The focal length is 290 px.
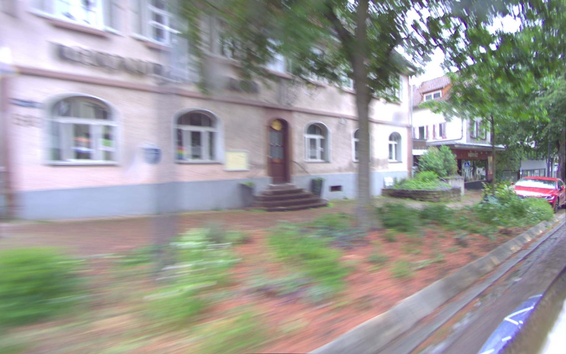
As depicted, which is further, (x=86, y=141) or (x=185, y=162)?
(x=86, y=141)

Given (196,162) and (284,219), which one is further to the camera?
(196,162)

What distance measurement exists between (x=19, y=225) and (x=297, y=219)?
6.35 m

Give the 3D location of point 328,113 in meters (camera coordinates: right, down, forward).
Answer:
(2.25, -2.63, 13.23)

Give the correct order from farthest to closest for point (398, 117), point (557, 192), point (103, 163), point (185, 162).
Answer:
point (398, 117) > point (557, 192) > point (185, 162) > point (103, 163)

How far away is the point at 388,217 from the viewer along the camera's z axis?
5864 mm

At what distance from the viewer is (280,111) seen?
11569mm

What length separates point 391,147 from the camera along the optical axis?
58.6 ft

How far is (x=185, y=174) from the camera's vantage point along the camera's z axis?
30.1 feet

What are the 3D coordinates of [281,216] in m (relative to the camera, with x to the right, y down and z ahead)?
(0.06, 1.21, 8.48)

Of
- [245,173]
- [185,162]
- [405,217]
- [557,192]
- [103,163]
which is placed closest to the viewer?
[405,217]

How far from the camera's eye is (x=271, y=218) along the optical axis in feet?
27.2

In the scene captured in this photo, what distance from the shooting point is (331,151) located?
13469 mm

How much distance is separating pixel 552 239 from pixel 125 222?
33.7 ft

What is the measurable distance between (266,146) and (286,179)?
172 cm

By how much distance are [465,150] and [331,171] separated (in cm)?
1541

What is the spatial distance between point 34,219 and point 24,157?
141 centimetres

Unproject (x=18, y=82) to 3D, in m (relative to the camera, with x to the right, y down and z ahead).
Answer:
(-5.99, -2.02, 6.73)

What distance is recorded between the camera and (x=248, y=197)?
10.1 meters

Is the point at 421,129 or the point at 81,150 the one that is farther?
the point at 421,129

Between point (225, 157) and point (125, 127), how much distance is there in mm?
3188

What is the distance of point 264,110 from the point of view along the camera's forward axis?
36.4ft

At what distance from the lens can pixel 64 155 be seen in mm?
7446
